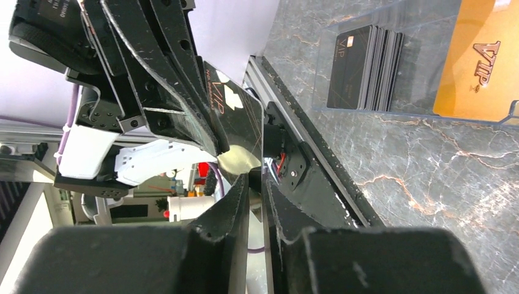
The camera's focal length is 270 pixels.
What length does the black VIP credit card at 355,41 have? Answer: It comes to about 85 mm.
